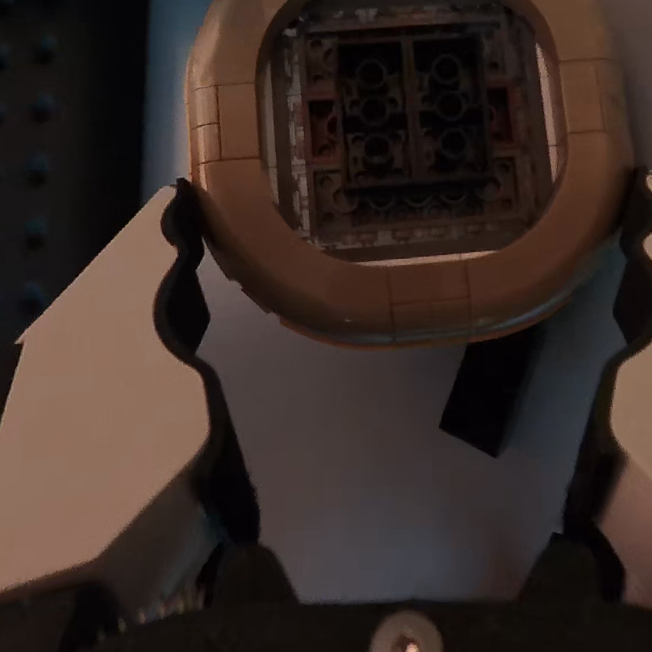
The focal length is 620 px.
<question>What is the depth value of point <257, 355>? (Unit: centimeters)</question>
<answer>19.9 centimeters.</answer>
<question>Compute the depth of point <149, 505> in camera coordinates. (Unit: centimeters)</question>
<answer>7.3 centimeters.</answer>
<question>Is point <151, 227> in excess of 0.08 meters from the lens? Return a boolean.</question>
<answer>True</answer>
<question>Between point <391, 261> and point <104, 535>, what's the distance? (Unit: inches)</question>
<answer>2.9 inches.</answer>
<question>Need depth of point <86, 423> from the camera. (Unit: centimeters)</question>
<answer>8.3 centimeters.</answer>
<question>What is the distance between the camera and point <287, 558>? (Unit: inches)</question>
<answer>7.7 inches.</answer>
